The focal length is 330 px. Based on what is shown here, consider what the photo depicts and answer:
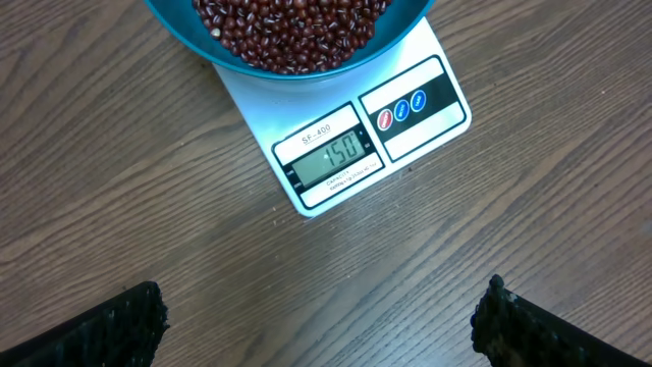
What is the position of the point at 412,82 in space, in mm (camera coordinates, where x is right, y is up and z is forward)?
(62, 75, 243)

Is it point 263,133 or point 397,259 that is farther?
point 397,259

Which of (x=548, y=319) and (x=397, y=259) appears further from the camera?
(x=397, y=259)

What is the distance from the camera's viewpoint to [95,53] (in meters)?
0.25

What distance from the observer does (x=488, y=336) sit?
0.310ft

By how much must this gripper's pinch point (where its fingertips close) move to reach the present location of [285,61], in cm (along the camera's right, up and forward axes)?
(-2.5, 11.1, 11.2)

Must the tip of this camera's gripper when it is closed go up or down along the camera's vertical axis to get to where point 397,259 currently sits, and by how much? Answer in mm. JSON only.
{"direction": "down", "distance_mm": 26}

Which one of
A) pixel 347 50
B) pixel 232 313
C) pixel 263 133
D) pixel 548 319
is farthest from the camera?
pixel 232 313

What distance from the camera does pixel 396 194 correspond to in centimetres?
26.4

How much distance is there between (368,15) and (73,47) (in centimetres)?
22.3

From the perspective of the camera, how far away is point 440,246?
267 mm

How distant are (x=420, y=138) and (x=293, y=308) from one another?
165mm

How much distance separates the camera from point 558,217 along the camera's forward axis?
271 mm

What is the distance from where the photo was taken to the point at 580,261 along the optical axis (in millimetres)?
273

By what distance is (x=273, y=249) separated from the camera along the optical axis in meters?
0.26

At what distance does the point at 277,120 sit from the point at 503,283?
22.3cm

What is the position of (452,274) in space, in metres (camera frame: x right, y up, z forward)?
(0.102, -0.073, 0.268)

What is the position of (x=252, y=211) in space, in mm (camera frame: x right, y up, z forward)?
(-59, -21, 259)

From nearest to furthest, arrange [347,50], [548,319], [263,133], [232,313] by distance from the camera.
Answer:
1. [548,319]
2. [347,50]
3. [263,133]
4. [232,313]

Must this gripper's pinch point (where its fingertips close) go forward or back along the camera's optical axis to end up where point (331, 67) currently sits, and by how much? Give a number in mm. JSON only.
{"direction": "forward", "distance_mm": 116}

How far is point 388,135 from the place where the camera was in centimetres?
24.6

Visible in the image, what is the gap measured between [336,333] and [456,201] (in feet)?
0.47

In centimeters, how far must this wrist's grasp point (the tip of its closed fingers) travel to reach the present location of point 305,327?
18.6

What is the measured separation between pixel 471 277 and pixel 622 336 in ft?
0.46

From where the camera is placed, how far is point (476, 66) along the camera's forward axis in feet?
0.87

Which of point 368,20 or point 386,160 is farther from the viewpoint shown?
point 386,160

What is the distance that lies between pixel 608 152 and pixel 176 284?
36.7cm
